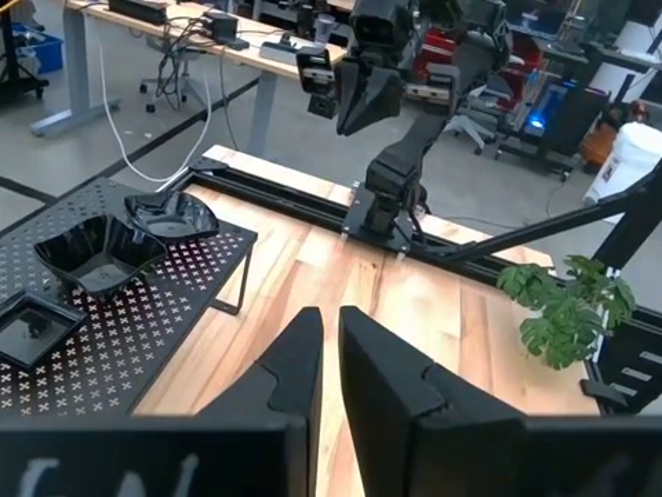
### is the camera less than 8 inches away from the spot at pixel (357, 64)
no

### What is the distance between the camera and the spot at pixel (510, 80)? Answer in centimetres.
393 centimetres

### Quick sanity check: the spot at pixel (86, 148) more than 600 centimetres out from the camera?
no

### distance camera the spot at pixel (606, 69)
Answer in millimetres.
3827 millimetres

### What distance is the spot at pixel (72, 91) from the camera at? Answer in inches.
100 inches

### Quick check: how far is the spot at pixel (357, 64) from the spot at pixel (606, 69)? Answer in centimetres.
419 centimetres

